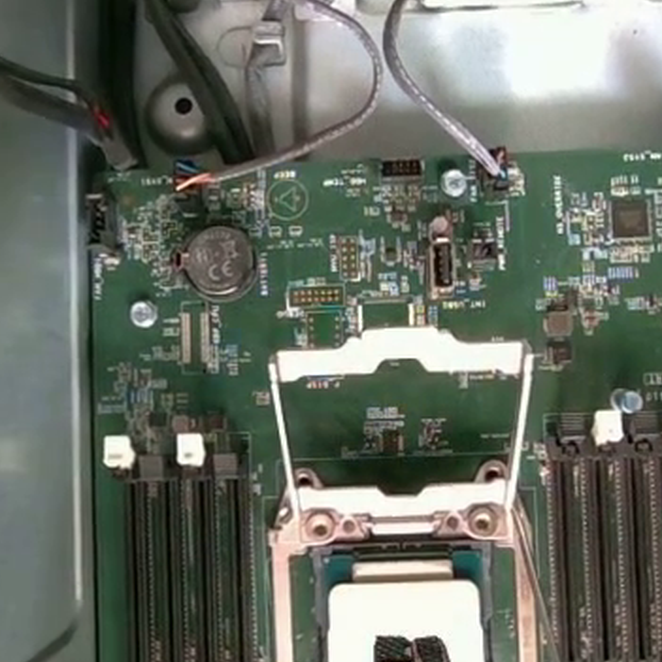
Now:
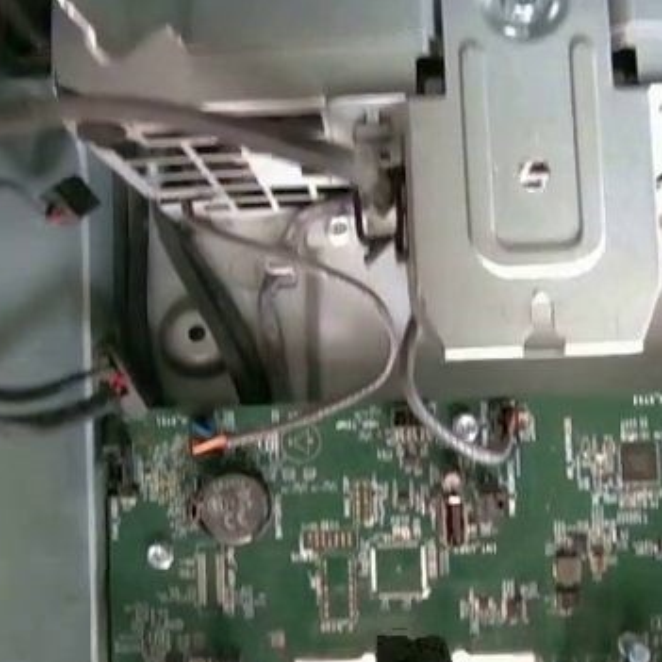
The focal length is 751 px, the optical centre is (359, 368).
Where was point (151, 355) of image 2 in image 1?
[136, 123]
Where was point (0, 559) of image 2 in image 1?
out of view
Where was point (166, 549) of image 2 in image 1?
[150, 307]
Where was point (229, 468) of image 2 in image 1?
[214, 223]
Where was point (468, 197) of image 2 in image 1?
out of view
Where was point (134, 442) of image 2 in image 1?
[119, 201]
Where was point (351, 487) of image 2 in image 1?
[338, 243]
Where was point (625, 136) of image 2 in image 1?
out of view
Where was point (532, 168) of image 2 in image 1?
out of view
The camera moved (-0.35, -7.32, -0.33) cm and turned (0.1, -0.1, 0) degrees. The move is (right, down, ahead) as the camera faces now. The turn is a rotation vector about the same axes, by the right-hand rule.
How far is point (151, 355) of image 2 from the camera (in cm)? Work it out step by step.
Same point in image 1: (136, 123)
Lens distortion: small
Without the rotation = (136, 123) rotated by (-0.1, 0.1, 0) degrees = (138, 125)
Parallax in y = 125 − 355 = -230 px
Pixels from centre = 125 − 368 = -243 px
Depth = (focal length × move down − pixels from centre × move ahead) / parallax = (751 × (-7.32) − (-243) × (-0.33)) / (-230) = (-5497.32 − 80.19) / (-230) = -5577.51 / (-230) = 24.3 cm
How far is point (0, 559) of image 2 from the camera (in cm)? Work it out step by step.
Same point in image 1: out of view, so can't triangulate
Depth ≈ 17.1 cm
